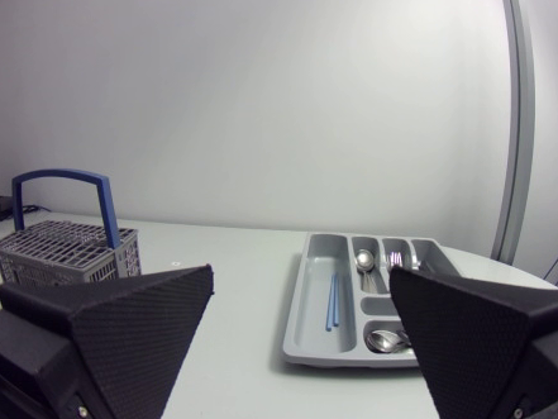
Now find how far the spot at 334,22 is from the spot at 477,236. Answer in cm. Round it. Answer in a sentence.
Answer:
Taking depth into account, the spot at 477,236 and the spot at 334,22 are 82 cm apart.
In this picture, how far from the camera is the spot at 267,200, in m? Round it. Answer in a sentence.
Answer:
From the viewpoint of this photo, the spot at 267,200 is 0.81 m away.
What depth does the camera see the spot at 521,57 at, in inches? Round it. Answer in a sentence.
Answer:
The spot at 521,57 sits 17 in from the camera.
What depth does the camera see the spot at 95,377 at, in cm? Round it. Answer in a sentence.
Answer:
Along the camera's viewing axis, the spot at 95,377 is 5 cm out.
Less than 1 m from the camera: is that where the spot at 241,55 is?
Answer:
Yep.
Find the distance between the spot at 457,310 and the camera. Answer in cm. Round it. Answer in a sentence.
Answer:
The range from the camera to the spot at 457,310 is 6 cm.
